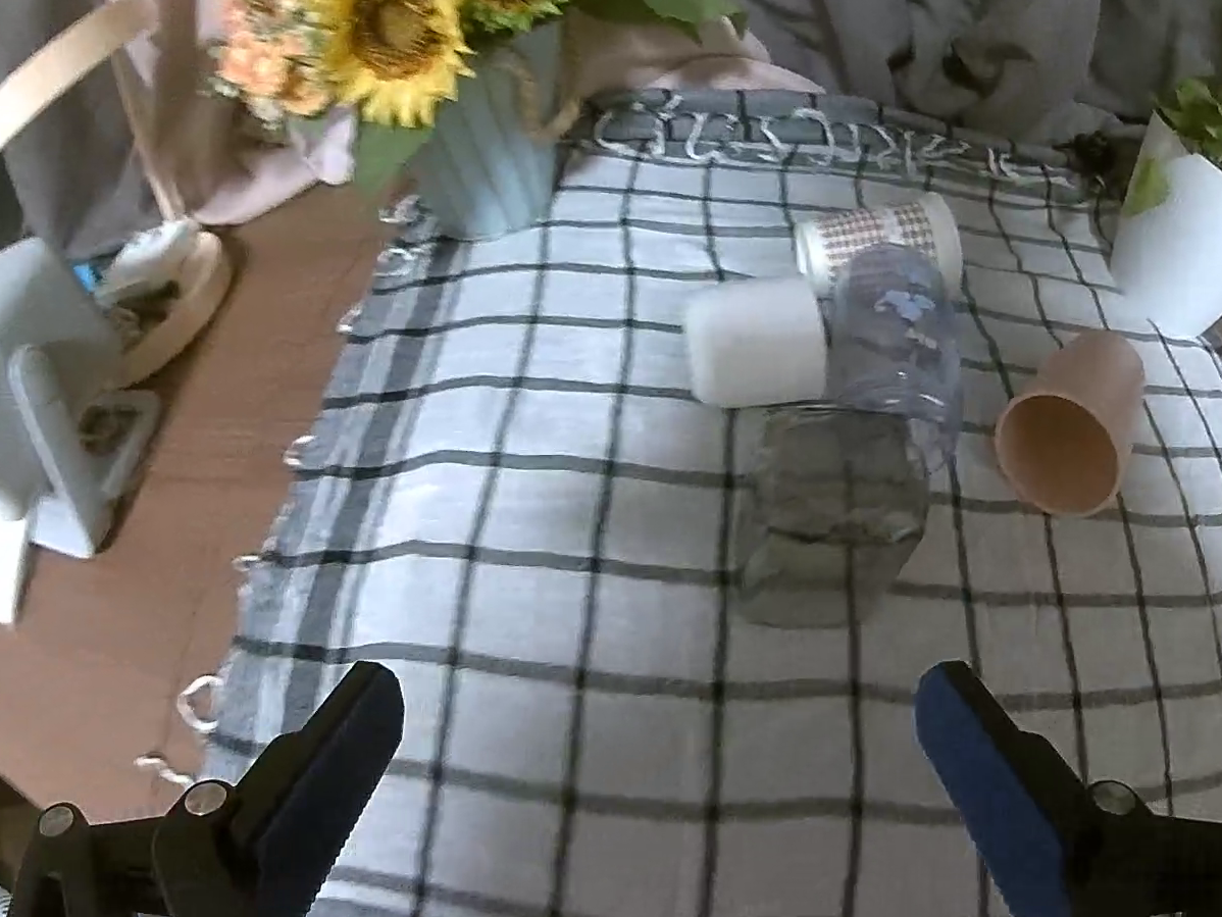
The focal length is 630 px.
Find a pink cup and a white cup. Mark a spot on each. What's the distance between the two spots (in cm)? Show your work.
Pink cup: at (1065, 434), depth ≈ 29.9 cm
White cup: at (754, 337), depth ≈ 29.1 cm
Difference across the image ≈ 18.8 cm
Depth difference = 29.9 - 29.1 = 0.8 cm
Distance = √(difference across the image² + depth difference²) = √(18.8² + 0.8²) = 18.8 cm
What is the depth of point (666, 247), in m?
0.412
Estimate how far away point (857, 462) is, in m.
0.214
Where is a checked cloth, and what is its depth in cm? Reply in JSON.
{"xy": [646, 815], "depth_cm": 23.0}
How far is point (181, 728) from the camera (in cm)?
24.8
